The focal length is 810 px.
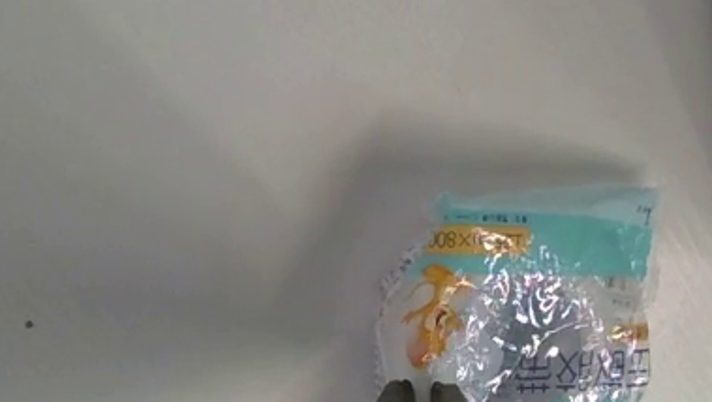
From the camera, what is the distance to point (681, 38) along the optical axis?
17.9cm

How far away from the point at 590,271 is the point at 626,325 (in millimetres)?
15

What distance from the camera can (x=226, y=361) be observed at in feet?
0.50

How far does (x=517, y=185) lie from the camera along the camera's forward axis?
0.17m

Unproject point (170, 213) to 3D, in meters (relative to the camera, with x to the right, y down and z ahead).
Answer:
(-0.032, 0.003, 0.146)

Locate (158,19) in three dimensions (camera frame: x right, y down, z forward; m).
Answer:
(-0.032, -0.029, 0.141)

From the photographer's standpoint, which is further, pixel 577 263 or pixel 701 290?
pixel 701 290

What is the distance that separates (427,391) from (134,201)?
0.06 metres

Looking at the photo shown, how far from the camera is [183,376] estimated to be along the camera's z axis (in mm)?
150

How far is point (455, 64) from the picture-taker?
0.528 ft

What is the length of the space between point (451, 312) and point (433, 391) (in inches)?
0.70

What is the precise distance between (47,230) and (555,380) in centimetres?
9.5

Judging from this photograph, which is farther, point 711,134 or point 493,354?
point 711,134

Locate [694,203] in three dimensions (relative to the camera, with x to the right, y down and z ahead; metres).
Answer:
(0.080, 0.001, 0.187)

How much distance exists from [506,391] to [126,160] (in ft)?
0.26

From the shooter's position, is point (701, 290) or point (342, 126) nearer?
point (342, 126)

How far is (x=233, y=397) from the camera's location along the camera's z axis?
154mm

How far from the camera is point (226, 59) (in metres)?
0.15

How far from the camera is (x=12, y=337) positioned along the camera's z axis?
0.14m

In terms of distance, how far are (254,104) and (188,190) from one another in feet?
0.06

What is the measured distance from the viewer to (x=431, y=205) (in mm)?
162
